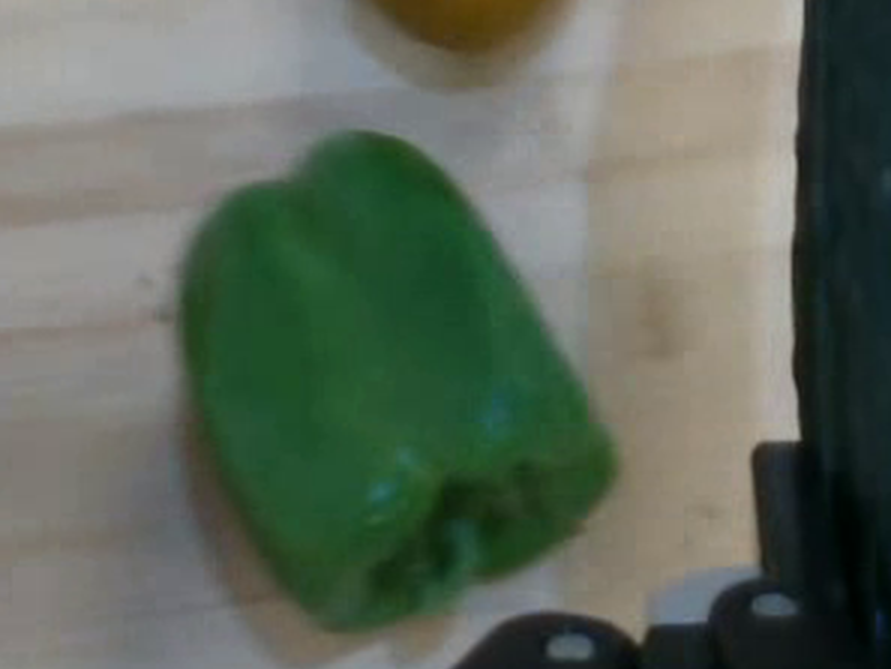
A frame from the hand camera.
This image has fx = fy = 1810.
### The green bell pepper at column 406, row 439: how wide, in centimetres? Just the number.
6.1

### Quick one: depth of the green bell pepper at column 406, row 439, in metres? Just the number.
0.306

